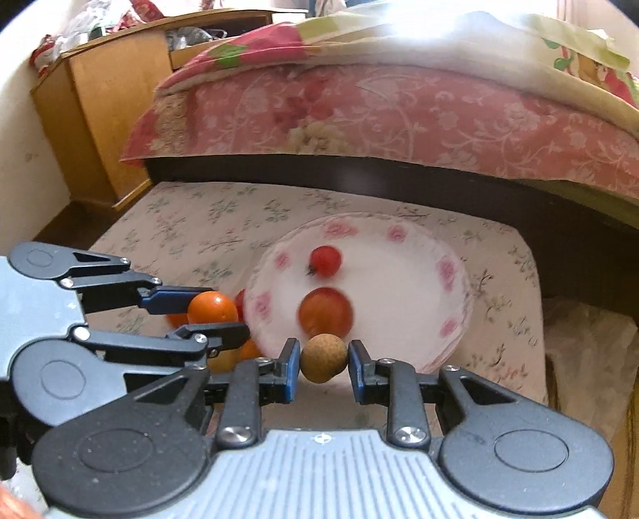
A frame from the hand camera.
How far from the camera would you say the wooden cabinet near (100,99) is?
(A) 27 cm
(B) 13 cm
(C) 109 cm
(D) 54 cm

(D) 54 cm

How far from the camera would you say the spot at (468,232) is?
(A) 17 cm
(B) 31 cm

(B) 31 cm

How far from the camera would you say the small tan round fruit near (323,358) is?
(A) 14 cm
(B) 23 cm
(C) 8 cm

(A) 14 cm

